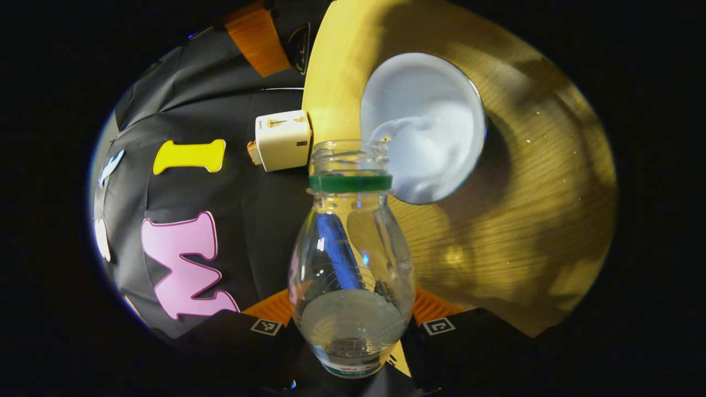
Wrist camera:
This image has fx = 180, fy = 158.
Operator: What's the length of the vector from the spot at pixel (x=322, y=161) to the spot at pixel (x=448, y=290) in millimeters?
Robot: 181
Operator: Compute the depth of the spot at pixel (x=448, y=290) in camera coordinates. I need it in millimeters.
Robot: 146
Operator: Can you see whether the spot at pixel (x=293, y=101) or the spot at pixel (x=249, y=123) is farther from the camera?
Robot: spot at pixel (x=293, y=101)
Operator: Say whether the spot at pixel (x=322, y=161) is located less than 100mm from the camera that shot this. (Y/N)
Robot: Y
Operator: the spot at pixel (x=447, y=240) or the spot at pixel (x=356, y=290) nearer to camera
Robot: spot at pixel (x=356, y=290)
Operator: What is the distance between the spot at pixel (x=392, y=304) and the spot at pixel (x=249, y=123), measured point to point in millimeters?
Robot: 824
